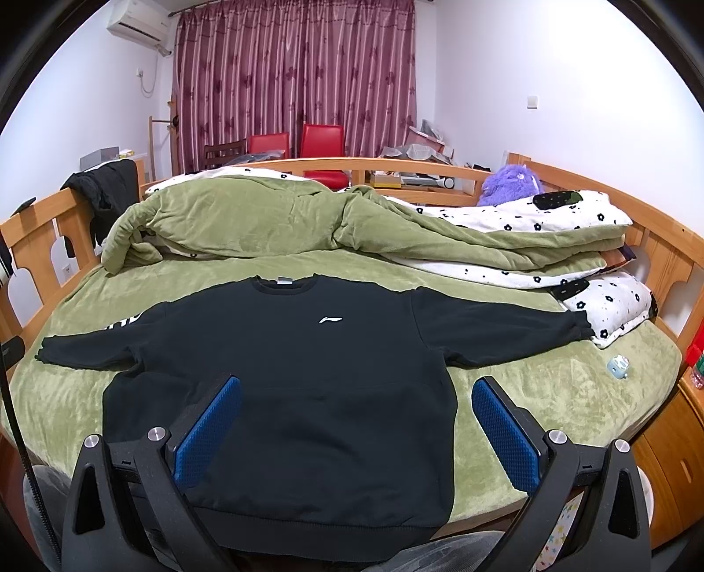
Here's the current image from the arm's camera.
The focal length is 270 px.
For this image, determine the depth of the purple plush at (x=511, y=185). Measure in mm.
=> The depth is 1069 mm.
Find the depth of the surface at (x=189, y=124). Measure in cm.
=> Somewhere near 182.2 cm.
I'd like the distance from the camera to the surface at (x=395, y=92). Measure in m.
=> That's 2.013 m.
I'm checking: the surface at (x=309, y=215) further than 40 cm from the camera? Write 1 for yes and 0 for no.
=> 1
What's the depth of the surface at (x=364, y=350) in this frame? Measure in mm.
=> It's roughly 480 mm from the lens.
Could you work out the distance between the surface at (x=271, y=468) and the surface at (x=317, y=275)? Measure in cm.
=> My estimate is 49.3 cm.
